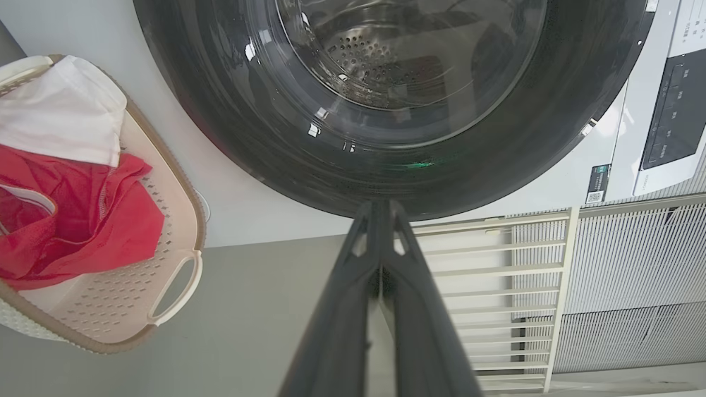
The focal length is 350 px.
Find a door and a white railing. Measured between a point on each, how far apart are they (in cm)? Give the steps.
Door: pixel (209, 91), depth ~ 38.9 cm
White railing: pixel (492, 273), depth ~ 208.2 cm
Gap across the image ~ 109.6 cm
Depth gap = 208.2 - 38.9 = 169.3 cm
Distance = sqrt(gap across the image**2 + depth gap**2) = sqrt(109.6**2 + 169.3**2) = 201.7 cm
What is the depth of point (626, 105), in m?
0.412
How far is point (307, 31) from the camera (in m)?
0.422
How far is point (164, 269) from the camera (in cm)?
47.4
